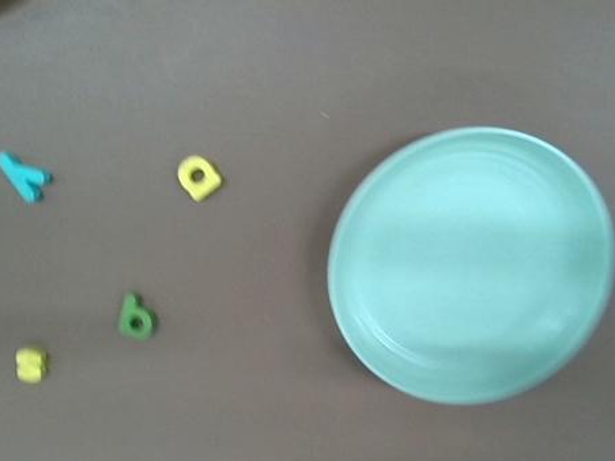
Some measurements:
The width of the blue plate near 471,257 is 19.9 centimetres.
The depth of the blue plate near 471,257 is 38.4 centimetres.
